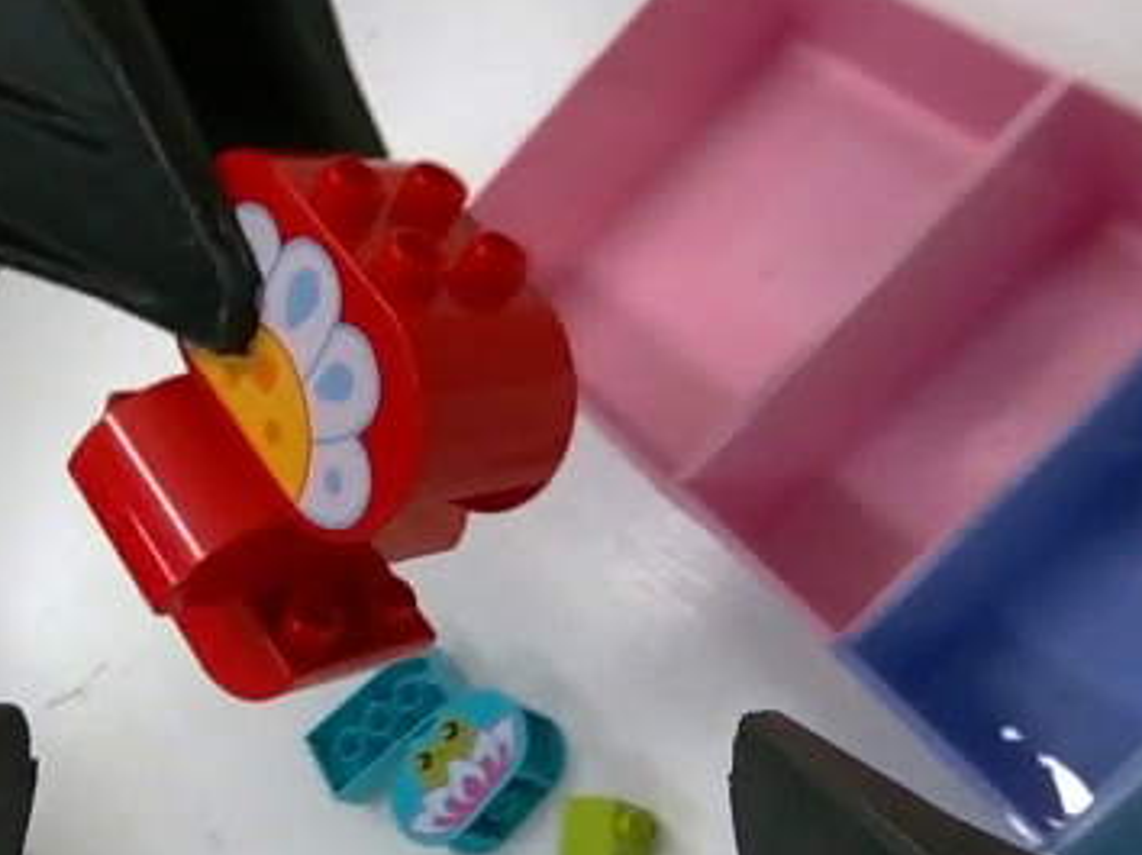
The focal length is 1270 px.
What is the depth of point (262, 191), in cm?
17.6
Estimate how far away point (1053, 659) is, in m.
0.38
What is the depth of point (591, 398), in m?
0.50
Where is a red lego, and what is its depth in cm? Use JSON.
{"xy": [401, 401], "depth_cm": 16.4}
